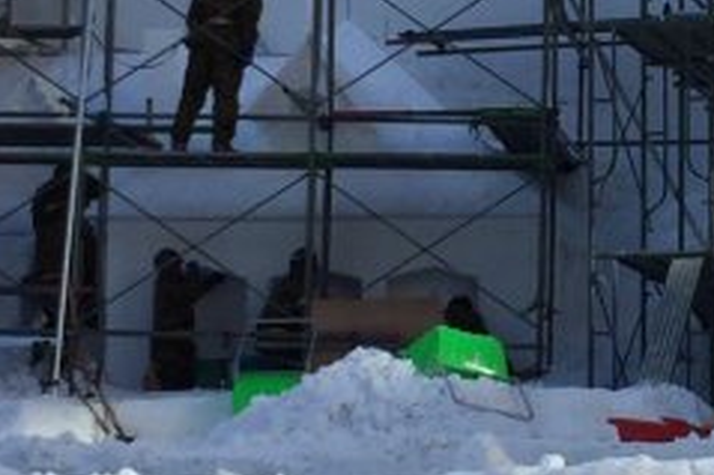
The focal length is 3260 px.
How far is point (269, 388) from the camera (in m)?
14.63
